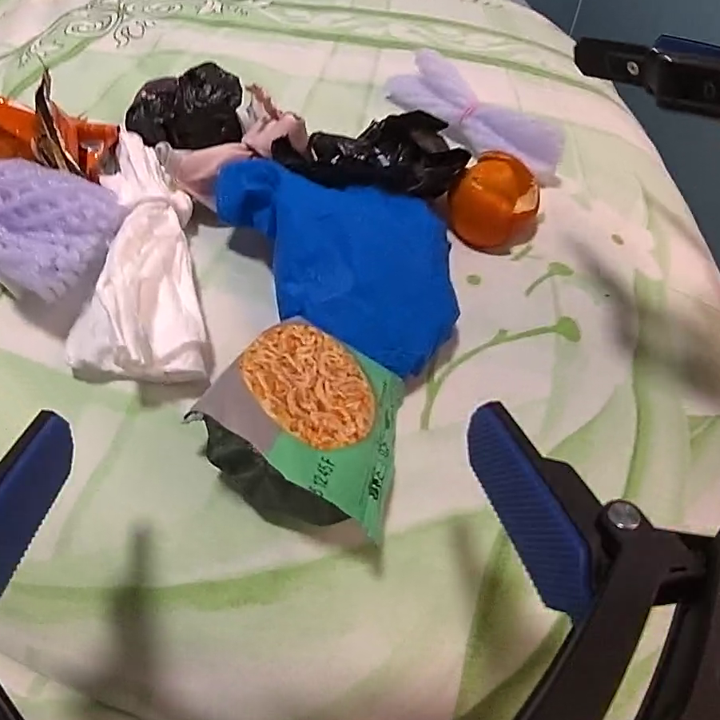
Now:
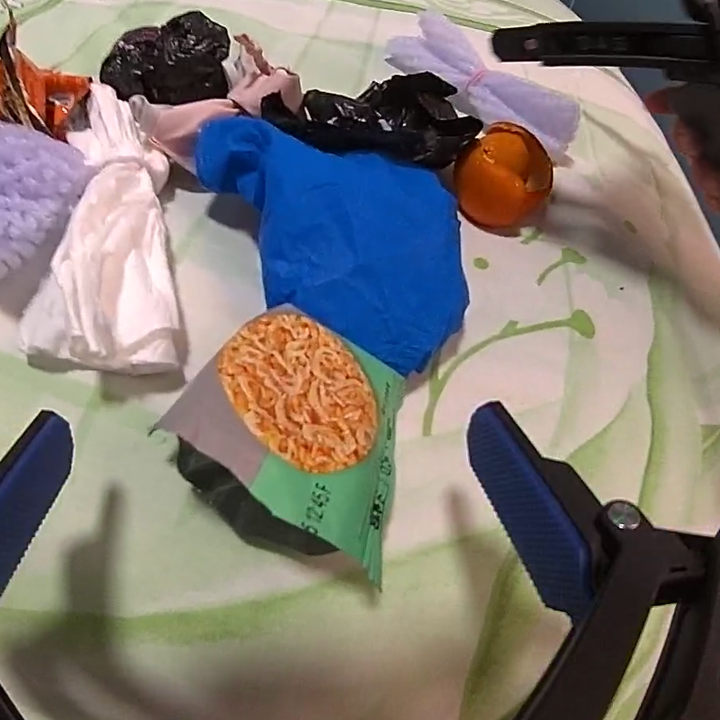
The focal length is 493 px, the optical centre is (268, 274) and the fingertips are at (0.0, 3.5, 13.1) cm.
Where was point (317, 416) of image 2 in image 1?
[322, 405]
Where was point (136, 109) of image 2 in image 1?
[161, 155]
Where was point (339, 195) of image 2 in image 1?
[341, 224]
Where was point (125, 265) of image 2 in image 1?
[159, 289]
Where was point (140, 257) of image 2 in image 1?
[171, 283]
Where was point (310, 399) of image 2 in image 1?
[316, 392]
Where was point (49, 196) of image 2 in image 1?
[90, 232]
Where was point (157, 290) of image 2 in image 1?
[186, 310]
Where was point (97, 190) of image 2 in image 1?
[132, 226]
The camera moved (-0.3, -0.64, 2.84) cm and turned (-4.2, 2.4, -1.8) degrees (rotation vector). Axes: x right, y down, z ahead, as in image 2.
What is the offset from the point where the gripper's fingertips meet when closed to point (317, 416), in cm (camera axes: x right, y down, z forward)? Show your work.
Same point in image 1: (322, 405)
Lens distortion: small
Corrected for the turn = (322, 405) rotated by (4.2, -2.4, 1.8) degrees = (297, 368)
Parallax in y = 368 - 416 = -48 px
Pixels from centre = 368 - 274 = 94 px
Depth = (focal length * move down - pixels from centre * move ahead) / parallax = (493 * (-0.64) - 94 * 2.84) / (-48) = (-315.52 - 266.96) / (-48) = -582.48 / (-48) = 12.1 cm
Right of the camera ≈ 1.3 cm
Down from the camera ≈ 3.6 cm
From the fingertips = (right, down, depth) - fingertips = (1.3, 3.6, 12.1) - (0.0, 3.5, 13.1) = (1.3, 0.1, -1.0) cm
Is that point where the fingertips would close? yes
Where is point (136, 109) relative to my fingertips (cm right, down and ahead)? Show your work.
Same point in image 1: (161, 155)
Lens distortion: small
Corrected for the turn = (161, 155) rotated by (4.2, -2.4, 1.8) degrees = (141, 111)
Parallax in x = 141 - 136 = 5 px, too small to triangulate
Depth ≈ 21.1 cm
Right of the camera ≈ -6.0 cm
Down from the camera ≈ -7.5 cm
From the fingertips = (right, down, depth) - fingertips = (-6.0, -7.5, 21.1) - (0.0, 3.5, 13.1) = (-6.0, -11.0, 8.0) cm
Is that point where the fingertips would close? no
